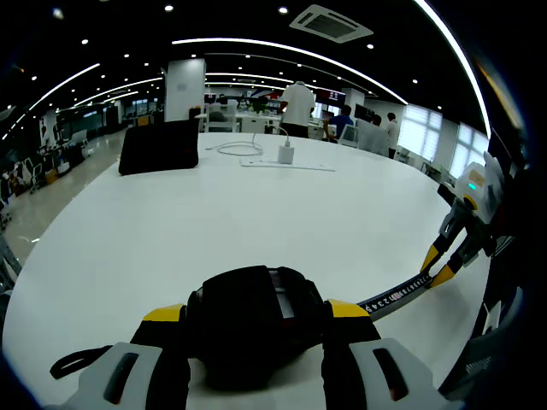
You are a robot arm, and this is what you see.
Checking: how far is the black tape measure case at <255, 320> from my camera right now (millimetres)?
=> Roughly 70mm from the viewpoint.
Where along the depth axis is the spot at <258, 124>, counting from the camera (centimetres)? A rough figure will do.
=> Maybe 300cm.
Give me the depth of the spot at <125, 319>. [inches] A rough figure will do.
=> About 4in.
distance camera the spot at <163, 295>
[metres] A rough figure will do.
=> That's 0.15m.
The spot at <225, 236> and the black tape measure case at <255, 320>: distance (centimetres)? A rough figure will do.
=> I'd say 17cm.
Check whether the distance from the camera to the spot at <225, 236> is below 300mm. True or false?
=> True.
